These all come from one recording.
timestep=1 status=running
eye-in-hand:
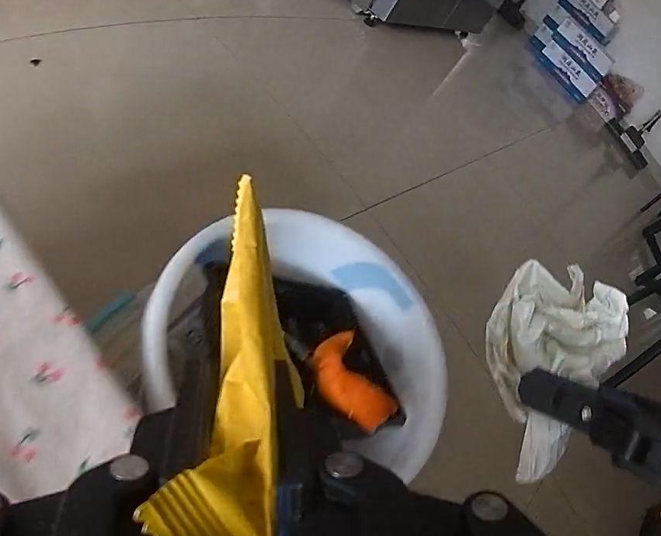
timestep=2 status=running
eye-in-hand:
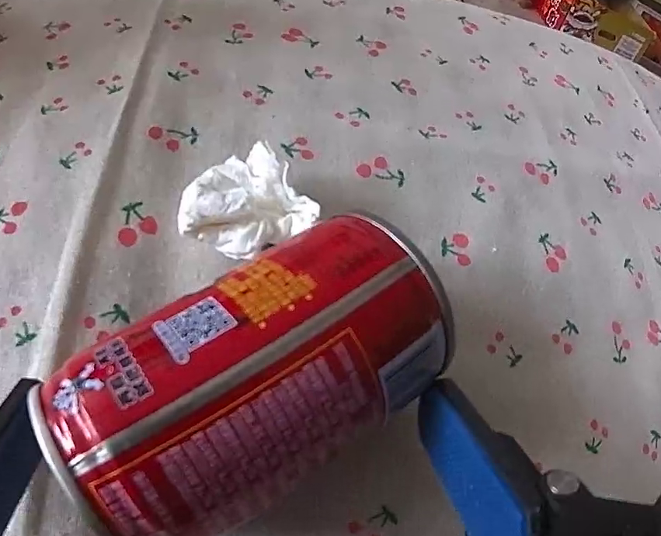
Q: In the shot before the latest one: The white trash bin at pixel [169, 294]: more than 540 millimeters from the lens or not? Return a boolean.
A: False
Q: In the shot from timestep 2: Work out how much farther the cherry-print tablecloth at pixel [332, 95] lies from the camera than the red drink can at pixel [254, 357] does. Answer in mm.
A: Looks like 109 millimeters.
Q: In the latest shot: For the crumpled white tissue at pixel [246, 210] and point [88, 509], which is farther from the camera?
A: I think the crumpled white tissue at pixel [246, 210].
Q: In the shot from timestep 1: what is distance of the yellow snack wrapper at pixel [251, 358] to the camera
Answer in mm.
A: Somewhere near 99 millimeters.
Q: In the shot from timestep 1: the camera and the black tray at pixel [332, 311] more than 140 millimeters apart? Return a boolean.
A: True
